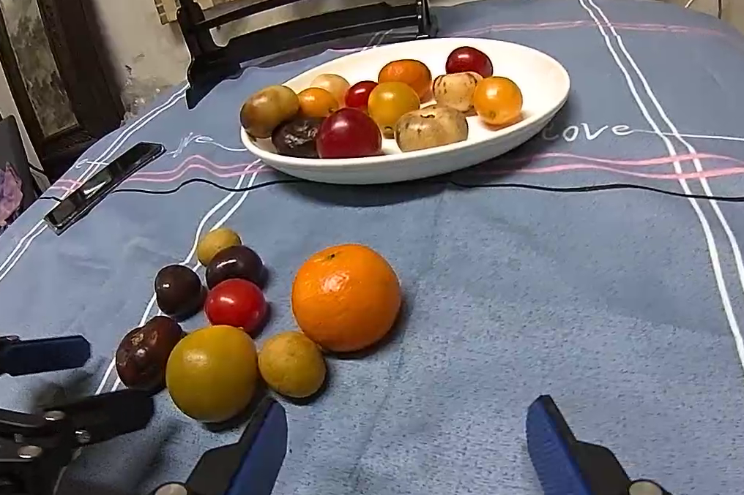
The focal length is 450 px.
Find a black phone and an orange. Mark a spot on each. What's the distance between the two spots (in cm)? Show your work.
Black phone: at (140, 154), depth ~ 43.1 cm
Orange: at (348, 296), depth ~ 17.0 cm
Difference in the image plane ~ 32.3 cm
Depth difference = 43.1 - 17.0 = 26.1 cm
Total distance = sqrt(difference in the image plane**2 + depth difference**2) = sqrt(32.3**2 + 26.1**2) = 41.5 cm
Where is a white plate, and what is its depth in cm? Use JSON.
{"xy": [543, 81], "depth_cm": 31.3}
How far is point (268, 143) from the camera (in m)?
0.314
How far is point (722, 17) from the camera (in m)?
0.789
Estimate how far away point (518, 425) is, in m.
0.150
